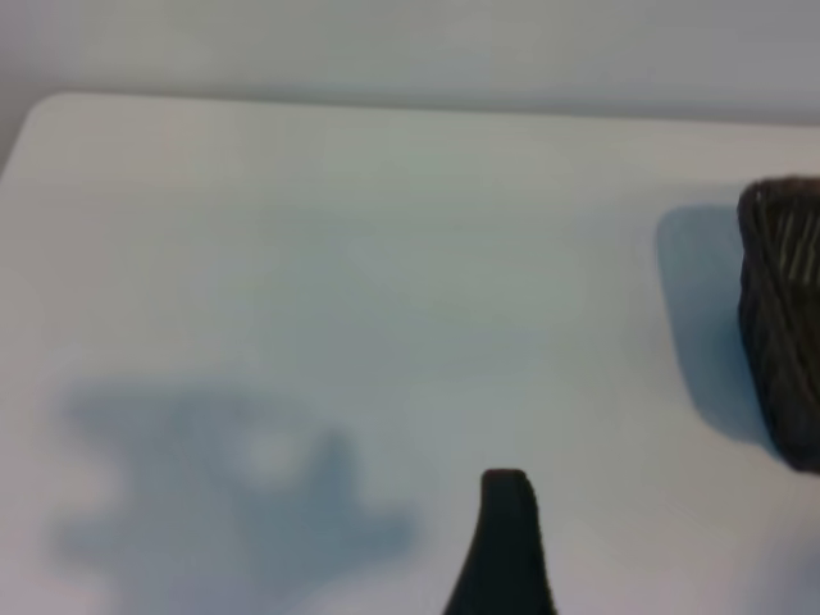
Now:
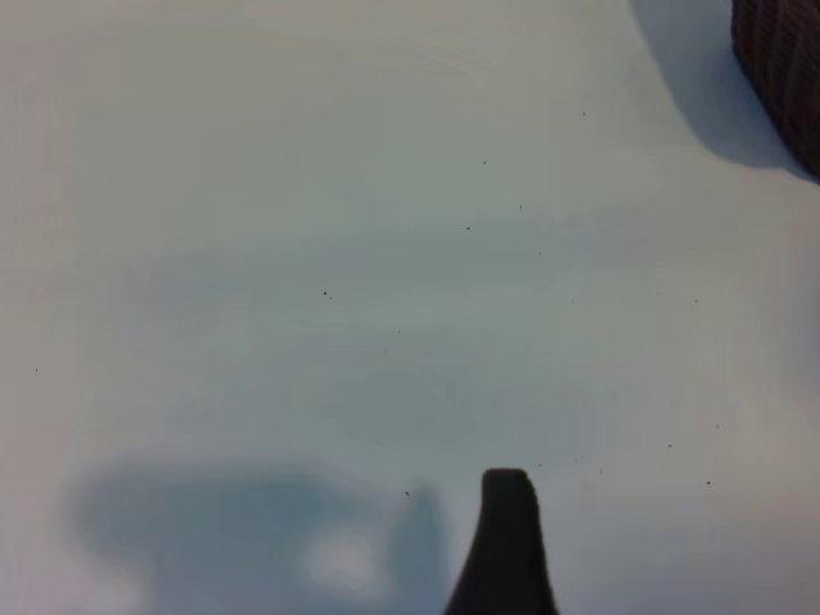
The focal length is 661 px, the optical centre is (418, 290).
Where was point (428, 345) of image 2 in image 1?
[431, 576]
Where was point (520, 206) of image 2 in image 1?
[534, 449]
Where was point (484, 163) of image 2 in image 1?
[511, 397]
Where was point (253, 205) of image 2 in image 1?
[309, 403]
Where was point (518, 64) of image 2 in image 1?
[559, 297]
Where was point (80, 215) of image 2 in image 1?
[168, 386]
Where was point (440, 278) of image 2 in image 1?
[453, 509]
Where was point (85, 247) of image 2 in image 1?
[167, 420]
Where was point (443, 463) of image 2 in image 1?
out of view
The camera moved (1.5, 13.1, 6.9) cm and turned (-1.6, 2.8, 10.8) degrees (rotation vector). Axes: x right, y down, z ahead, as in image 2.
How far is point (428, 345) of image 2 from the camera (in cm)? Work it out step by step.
Match in image 1: (431, 576)
Lens distortion: small
Without the rotation = (431, 576) rotated by (1.6, -2.8, -10.8) degrees = (450, 550)
Disparity in y = 550 − 345 = 205 px
Pixels from centre = 550 − 290 = 260 px
Depth = (focal length × move down − pixels from centre × move ahead) / disparity = (661 × 13.1 − 260 × 6.9) / 205 = (8659.1 − 1794) / 205 = 6865.1 / 205 = 33.5 cm
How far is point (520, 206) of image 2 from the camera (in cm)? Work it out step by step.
Match in image 1: (534, 449)
Lens distortion: small
Without the rotation = (534, 449) rotated by (1.6, -2.8, -10.8) degrees = (526, 407)
Disparity in y = 407 − 206 = 201 px
Pixels from centre = 407 − 290 = 117 px
Depth = (focal length × move down − pixels from centre × move ahead) / disparity = (661 × 13.1 − 117 × 6.9) / 201 = (8659.1 − 807.3) / 201 = 7851.8 / 201 = 39.1 cm
